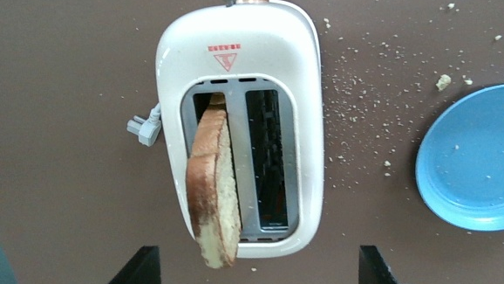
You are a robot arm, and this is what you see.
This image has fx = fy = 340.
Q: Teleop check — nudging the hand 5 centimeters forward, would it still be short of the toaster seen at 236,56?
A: yes
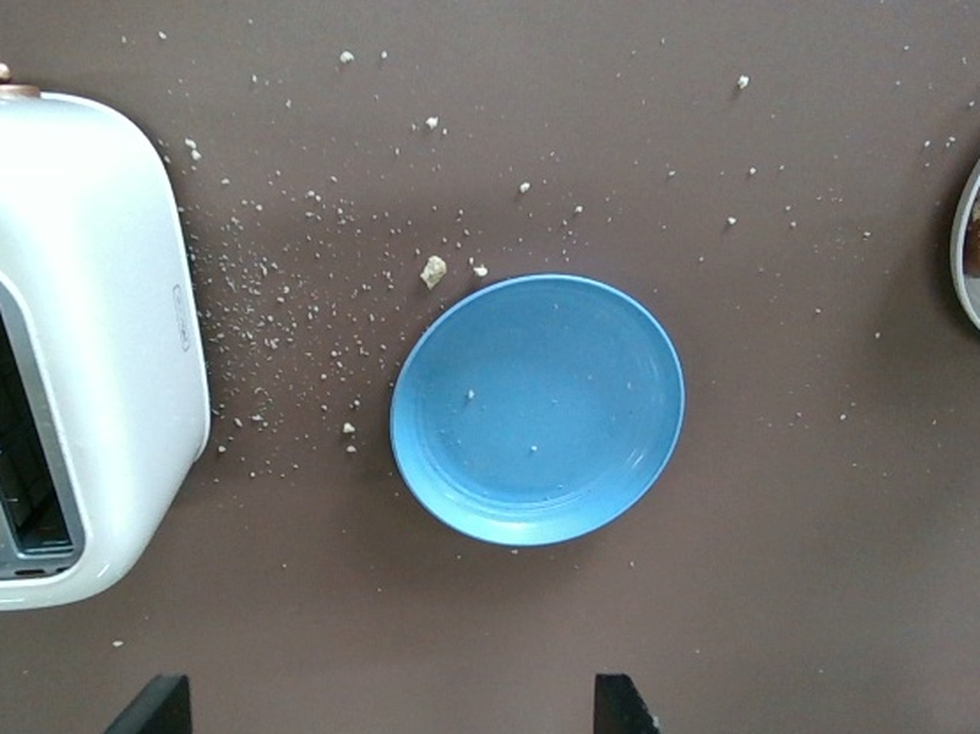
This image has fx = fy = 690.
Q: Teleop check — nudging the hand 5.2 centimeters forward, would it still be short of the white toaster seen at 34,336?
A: yes
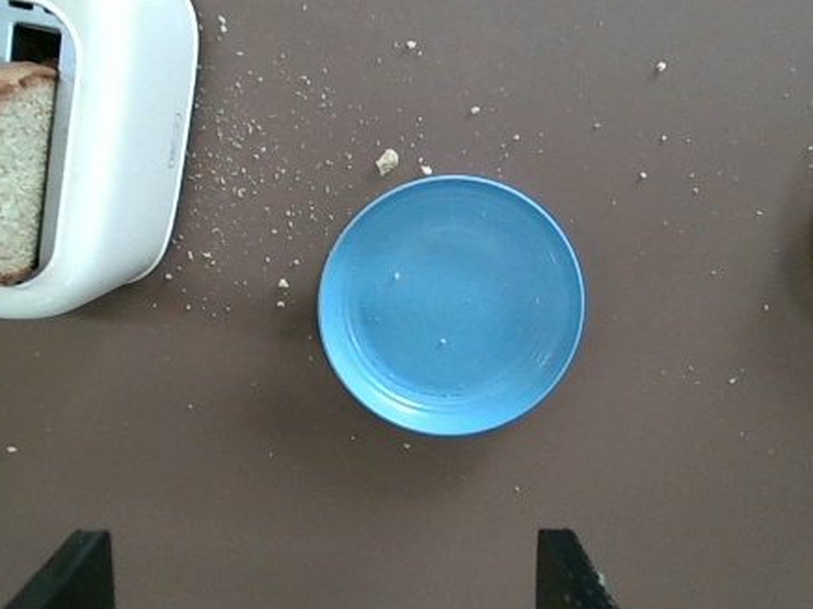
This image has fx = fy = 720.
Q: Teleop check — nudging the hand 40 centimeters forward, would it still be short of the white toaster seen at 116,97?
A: no
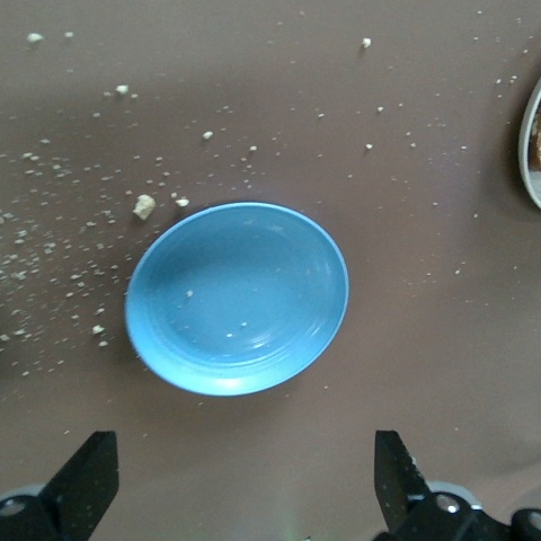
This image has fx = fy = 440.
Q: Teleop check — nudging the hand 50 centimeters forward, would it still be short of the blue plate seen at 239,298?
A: no
